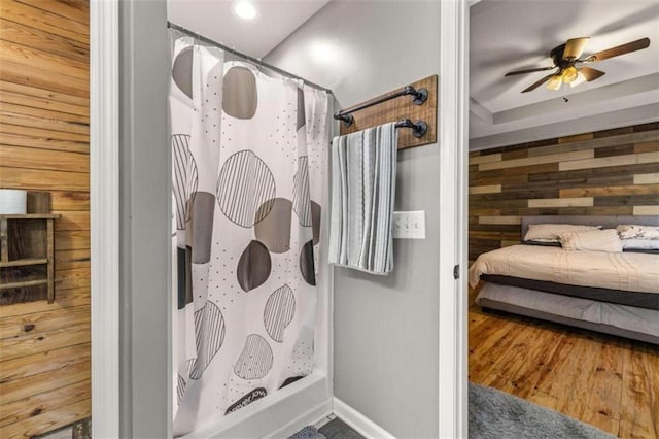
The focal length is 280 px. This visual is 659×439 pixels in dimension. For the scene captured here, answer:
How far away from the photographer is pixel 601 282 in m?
2.49

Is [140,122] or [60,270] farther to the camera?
[60,270]

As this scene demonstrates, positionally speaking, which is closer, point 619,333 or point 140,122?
point 140,122

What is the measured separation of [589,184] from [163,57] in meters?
5.08

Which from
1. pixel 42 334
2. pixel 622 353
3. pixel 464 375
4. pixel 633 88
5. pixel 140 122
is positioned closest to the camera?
pixel 140 122

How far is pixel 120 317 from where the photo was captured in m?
0.73

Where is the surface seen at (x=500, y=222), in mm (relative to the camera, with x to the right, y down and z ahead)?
(2891, 43, 4754)

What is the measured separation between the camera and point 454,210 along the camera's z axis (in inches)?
43.8

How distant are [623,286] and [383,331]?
2464mm

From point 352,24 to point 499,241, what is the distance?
177 inches

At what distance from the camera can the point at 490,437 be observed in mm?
1410

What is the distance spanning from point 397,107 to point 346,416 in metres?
1.60

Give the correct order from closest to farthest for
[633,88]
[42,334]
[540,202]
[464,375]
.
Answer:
[464,375], [42,334], [633,88], [540,202]

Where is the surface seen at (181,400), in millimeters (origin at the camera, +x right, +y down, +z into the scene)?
(-599, 732, 1143)

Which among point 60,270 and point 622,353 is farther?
point 622,353

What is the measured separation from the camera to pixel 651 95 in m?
2.99

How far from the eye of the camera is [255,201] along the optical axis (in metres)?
1.33

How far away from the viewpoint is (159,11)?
30.9 inches

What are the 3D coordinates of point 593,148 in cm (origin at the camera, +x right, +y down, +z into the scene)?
(359, -96, 383)

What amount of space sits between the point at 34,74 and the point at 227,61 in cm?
98

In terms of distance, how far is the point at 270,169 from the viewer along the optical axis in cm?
137

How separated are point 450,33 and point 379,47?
0.38m

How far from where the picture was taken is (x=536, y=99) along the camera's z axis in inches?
138
